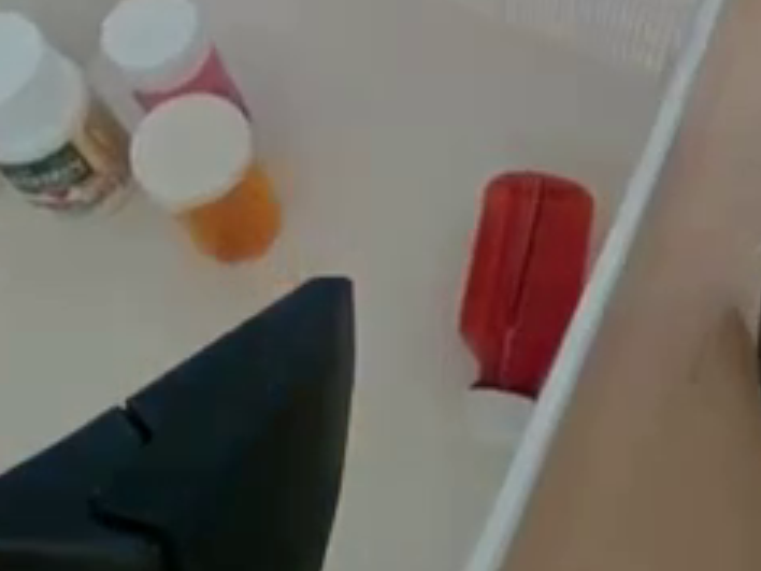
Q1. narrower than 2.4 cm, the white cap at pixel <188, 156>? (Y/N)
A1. N

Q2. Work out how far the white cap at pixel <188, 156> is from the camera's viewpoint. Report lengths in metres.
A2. 0.394

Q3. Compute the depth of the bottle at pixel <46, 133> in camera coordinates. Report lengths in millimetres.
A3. 399

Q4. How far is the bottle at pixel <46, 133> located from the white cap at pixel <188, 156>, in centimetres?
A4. 5.6

